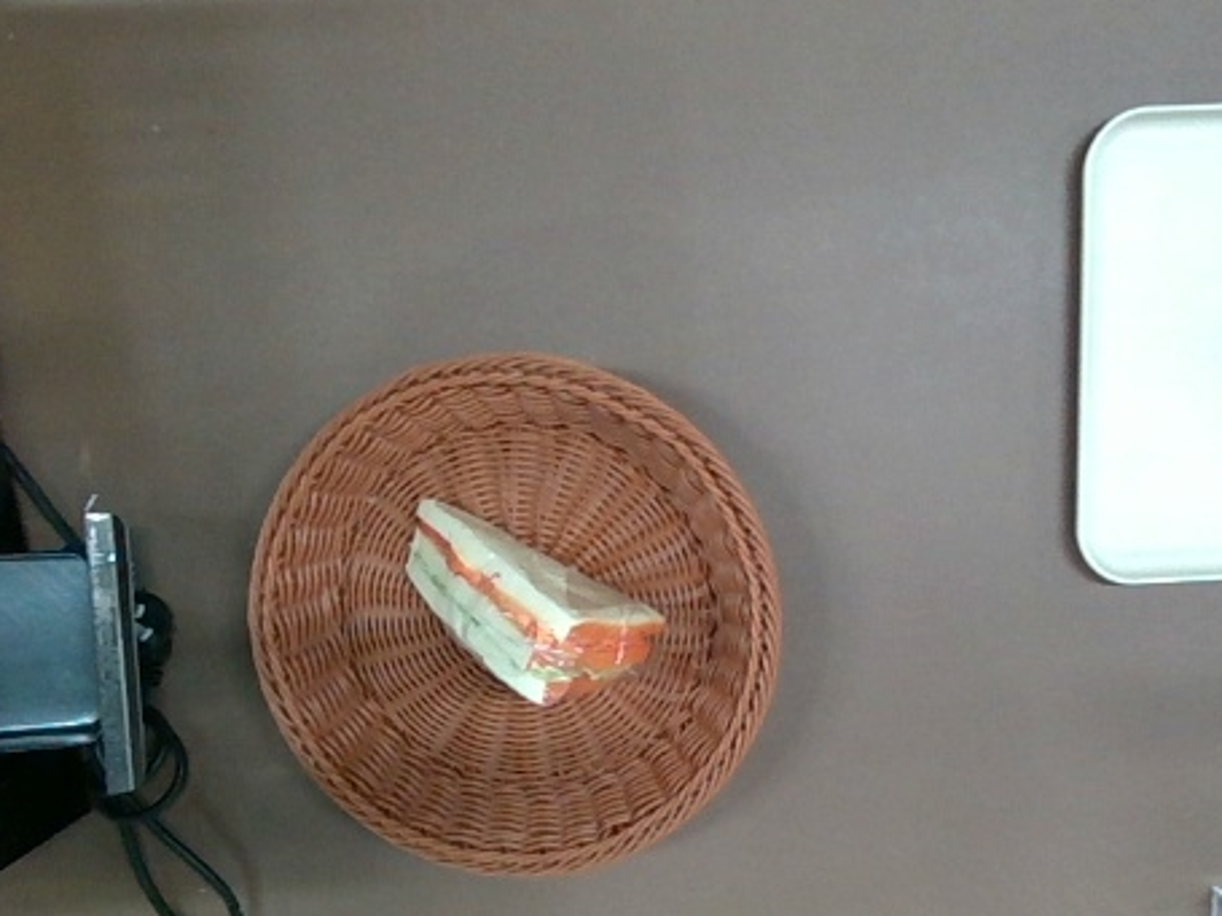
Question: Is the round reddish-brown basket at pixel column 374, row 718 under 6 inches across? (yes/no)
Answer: no

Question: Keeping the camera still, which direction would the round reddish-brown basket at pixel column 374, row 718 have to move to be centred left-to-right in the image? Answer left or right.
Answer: right

